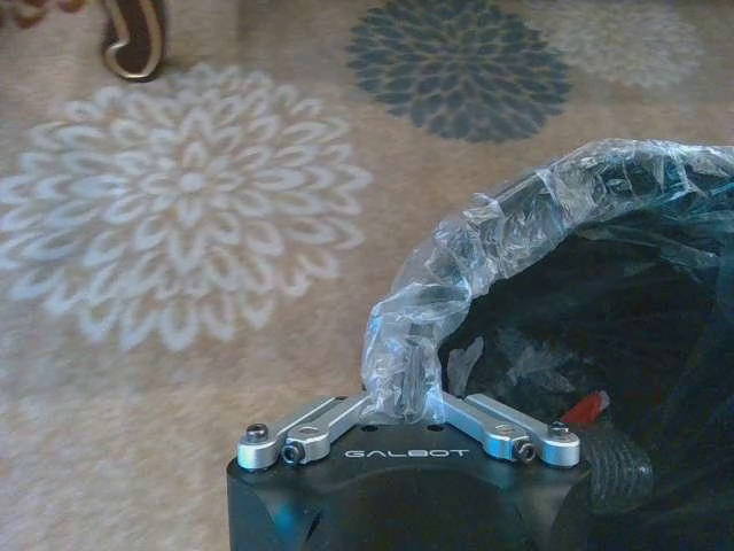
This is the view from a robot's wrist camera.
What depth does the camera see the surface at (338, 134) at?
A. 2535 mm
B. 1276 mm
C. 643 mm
C.
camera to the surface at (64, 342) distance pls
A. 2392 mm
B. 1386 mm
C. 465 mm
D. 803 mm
C.
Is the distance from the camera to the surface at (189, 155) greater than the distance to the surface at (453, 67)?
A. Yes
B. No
B.
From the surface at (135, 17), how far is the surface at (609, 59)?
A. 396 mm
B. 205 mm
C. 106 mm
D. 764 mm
D.
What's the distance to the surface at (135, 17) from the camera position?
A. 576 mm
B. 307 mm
A.
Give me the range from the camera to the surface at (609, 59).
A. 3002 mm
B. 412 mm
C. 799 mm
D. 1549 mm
C.
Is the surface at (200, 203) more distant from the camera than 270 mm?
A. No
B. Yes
B.
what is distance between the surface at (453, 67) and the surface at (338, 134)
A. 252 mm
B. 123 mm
A.
